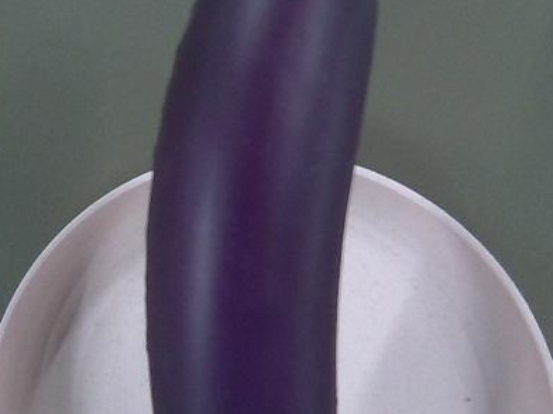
how far is it pixel x=210, y=3 to pixel x=453, y=62
Measure in centimetres.
Answer:
15 cm.
Camera-to-pixel x=515, y=262 range, in centimetres?
Answer:
25 cm.
Estimate depth: pixel x=408, y=61. Measure in centimetres.
Answer:
25 cm.
Is pixel x=210, y=3 nearer to the camera than pixel x=488, y=230, or the other way round?
Answer:
Pixel x=210, y=3.
Estimate depth: pixel x=319, y=20. Measure in centimetres.
Answer:
13 cm.
What's the range from the camera to pixel x=453, y=62, in centimetres?
Answer:
25 cm.
